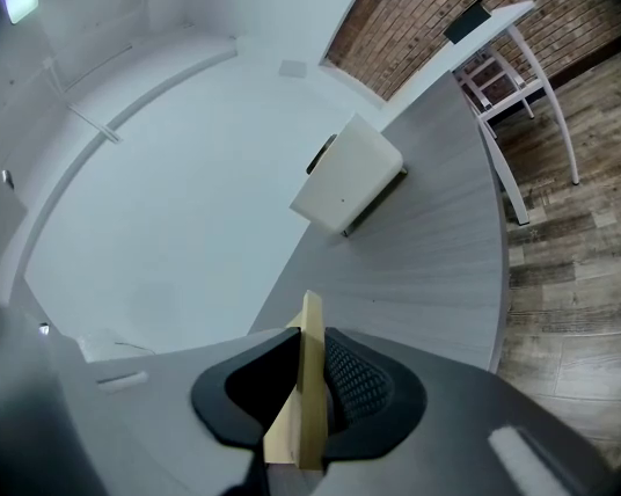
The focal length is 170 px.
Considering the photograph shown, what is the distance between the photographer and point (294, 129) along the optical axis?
938 mm

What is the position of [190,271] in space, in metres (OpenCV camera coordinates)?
(-0.499, 0.099, 0.659)

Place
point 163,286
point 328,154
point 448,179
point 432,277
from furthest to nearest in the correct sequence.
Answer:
1. point 163,286
2. point 328,154
3. point 448,179
4. point 432,277

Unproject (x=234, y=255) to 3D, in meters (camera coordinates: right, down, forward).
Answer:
(-0.330, 0.033, 0.739)

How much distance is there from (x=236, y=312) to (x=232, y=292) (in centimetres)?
8.8

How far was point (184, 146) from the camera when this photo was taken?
68.9 centimetres

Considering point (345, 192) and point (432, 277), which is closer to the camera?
point (432, 277)

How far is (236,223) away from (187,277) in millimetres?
315

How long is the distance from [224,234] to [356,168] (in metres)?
0.658

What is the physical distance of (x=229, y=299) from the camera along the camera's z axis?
2.322ft

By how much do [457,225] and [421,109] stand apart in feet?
1.372

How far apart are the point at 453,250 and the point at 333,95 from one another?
143.1 centimetres

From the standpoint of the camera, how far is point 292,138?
923mm

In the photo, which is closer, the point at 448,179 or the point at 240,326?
the point at 448,179

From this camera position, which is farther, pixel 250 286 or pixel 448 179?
pixel 250 286

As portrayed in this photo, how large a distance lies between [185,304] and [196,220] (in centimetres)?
35.3

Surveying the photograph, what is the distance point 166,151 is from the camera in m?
0.650

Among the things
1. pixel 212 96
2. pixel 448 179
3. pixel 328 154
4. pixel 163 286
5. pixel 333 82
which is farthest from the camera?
pixel 333 82

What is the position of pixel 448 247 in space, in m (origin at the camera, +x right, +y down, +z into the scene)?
(0.123, 0.000, 0.132)

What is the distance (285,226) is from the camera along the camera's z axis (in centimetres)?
84.6

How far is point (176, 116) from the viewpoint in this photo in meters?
0.674

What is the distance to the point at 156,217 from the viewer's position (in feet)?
2.037

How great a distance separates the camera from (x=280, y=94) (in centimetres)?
93.4
